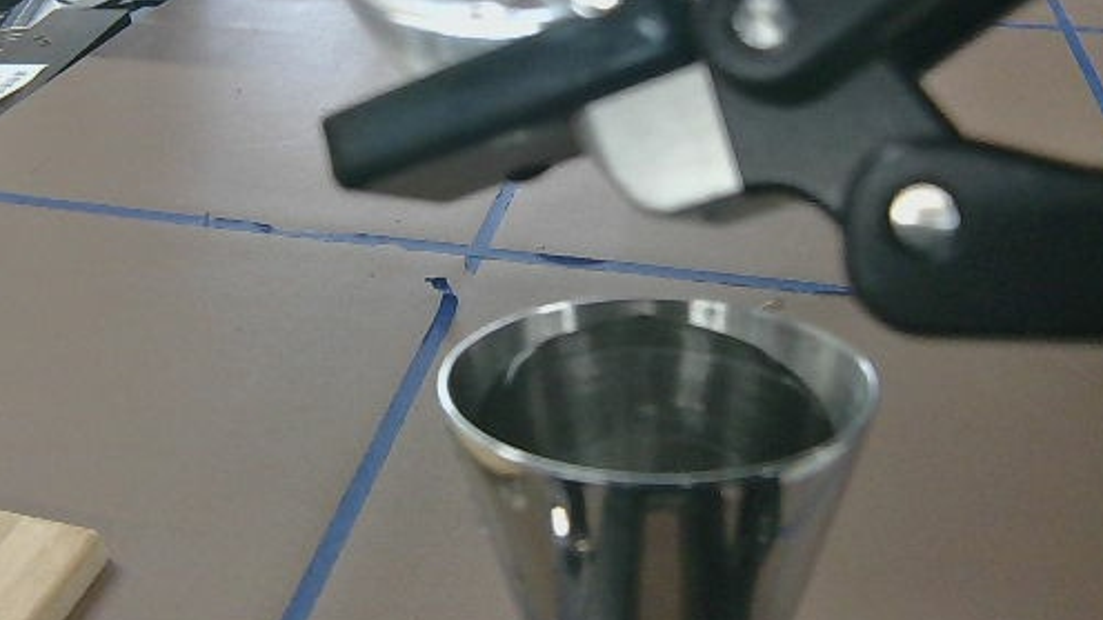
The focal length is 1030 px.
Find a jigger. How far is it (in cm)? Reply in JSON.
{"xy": [659, 450], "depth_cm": 20.1}
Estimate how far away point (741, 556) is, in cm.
16.4
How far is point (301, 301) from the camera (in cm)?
57.4
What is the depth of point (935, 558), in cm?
41.8
